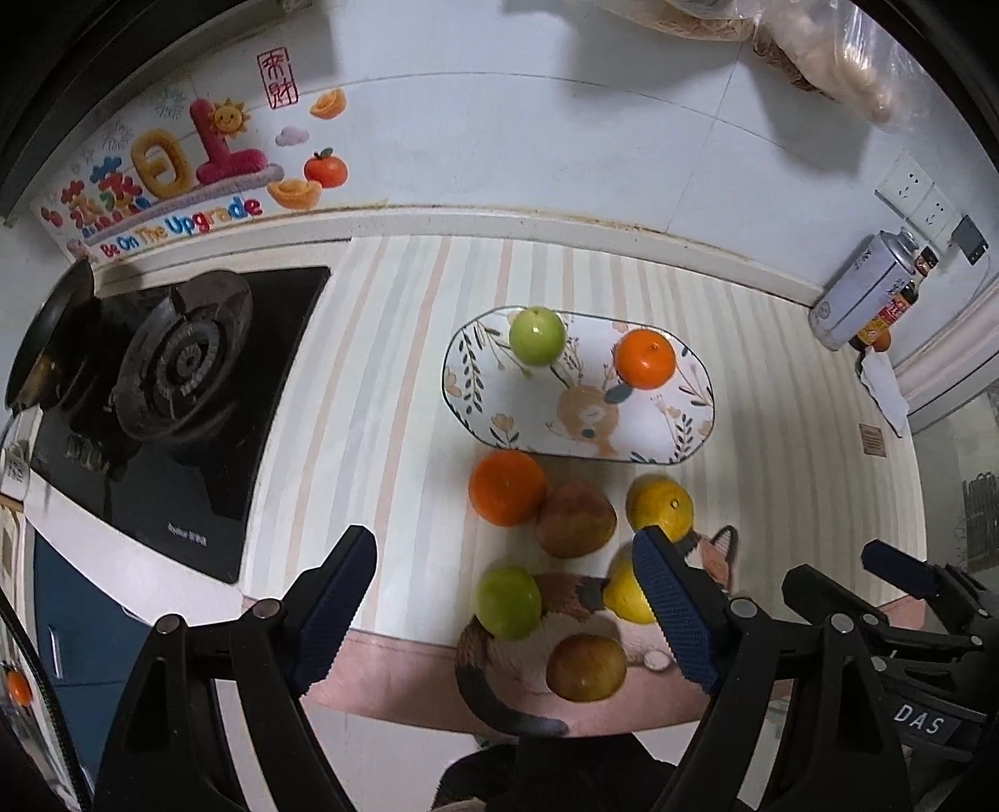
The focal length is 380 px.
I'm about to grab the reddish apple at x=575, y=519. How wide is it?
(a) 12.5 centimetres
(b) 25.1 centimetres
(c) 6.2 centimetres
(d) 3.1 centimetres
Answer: (c) 6.2 centimetres
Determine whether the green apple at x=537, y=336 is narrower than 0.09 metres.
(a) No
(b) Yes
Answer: (b) Yes
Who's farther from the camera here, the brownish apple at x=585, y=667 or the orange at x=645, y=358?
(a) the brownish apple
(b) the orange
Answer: (b) the orange
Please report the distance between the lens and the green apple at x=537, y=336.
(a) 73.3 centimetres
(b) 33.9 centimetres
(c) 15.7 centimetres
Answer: (b) 33.9 centimetres
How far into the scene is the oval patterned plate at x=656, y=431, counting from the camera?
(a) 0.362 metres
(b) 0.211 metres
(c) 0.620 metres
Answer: (a) 0.362 metres
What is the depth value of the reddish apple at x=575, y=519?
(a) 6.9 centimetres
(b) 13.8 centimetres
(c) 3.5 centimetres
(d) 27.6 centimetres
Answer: (d) 27.6 centimetres
